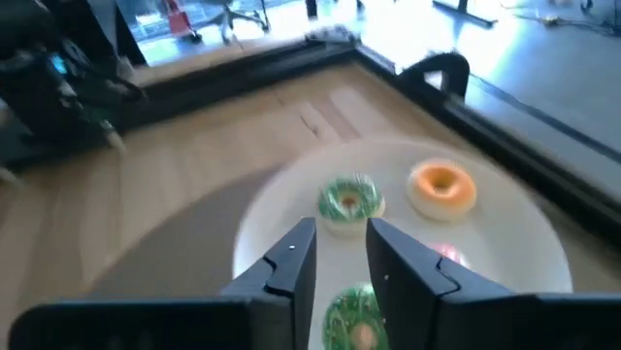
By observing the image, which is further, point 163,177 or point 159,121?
point 159,121

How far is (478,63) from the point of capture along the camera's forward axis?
2.055 metres

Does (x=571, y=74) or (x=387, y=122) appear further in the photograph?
(x=571, y=74)

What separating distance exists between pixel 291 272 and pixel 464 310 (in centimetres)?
3.3

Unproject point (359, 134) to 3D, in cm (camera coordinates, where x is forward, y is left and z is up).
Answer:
(31.1, -4.3, 4.1)

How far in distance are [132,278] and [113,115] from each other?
0.215m

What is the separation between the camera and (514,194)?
206 mm

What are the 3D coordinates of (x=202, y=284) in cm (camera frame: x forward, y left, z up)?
(21.3, 7.7, -7.3)

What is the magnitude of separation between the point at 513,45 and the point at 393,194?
2535 mm

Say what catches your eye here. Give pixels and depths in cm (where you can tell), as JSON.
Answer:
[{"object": "green donut", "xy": [354, 321], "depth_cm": 15.0}, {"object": "pink donut", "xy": [445, 255]}, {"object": "small orange donut", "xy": [441, 187], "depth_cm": 22.1}]

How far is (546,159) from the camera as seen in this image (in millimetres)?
237

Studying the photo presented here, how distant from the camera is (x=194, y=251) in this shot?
234mm

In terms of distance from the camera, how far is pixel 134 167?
0.315 m

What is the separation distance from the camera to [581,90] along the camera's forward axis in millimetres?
1707

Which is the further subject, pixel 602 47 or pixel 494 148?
pixel 602 47

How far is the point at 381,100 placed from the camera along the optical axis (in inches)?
13.77

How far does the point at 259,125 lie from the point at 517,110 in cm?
175.0

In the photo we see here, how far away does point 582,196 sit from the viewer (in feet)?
0.702
